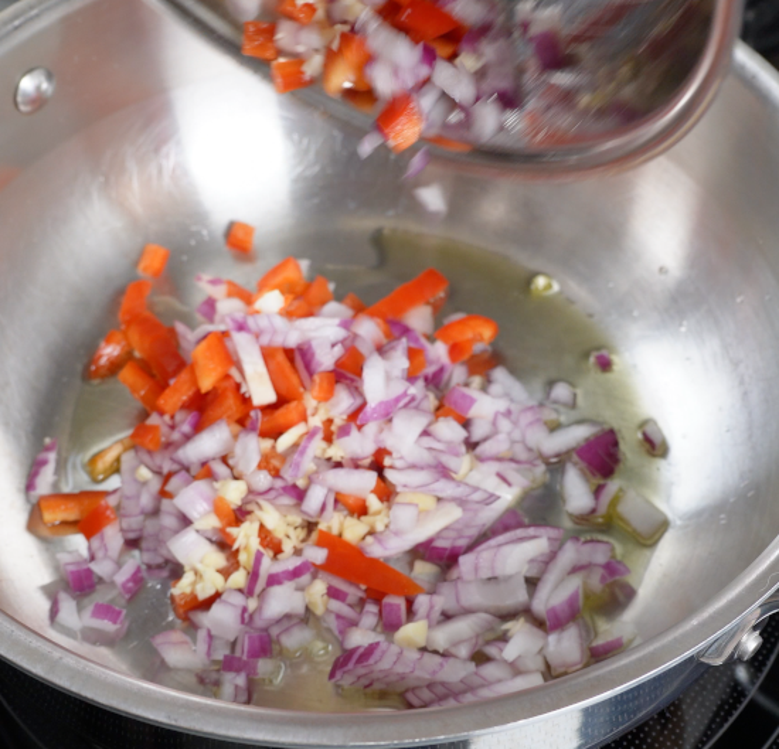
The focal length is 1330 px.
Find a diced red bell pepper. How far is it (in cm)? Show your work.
Pixel: (363, 568)
Edge pixels: (316, 544), (418, 593)
Apparent size = sqrt((418 - 316)^2 + (593 - 544)^2) = 113 px
Actual size ≈ 3.2 cm
Depth = focal length * actual size / apparent size = 1330 * 3.2 / 113 = 37.7 cm
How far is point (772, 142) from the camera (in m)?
0.396
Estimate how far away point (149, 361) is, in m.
0.427
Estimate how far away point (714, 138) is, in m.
0.413
